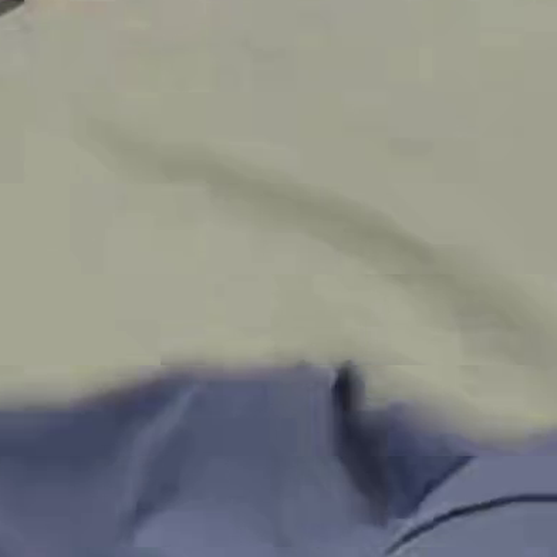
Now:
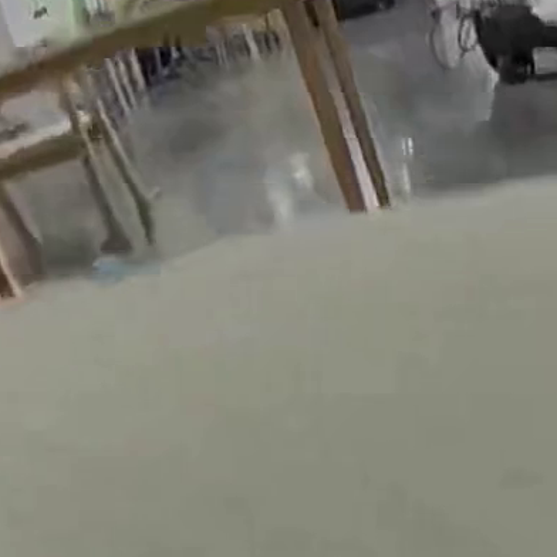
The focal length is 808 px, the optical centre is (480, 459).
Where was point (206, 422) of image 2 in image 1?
[474, 55]
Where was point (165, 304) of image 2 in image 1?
out of view
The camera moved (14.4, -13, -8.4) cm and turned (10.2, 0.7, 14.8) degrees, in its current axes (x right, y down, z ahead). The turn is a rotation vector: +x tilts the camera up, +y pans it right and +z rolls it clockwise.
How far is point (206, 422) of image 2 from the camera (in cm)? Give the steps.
Same point in image 1: (474, 55)
Lens distortion: too large to triangulate
Estimated depth ≈ 59.1 cm
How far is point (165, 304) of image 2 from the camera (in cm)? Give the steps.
Same point in image 1: out of view, so can't triangulate
Estimated depth ≈ 80.2 cm
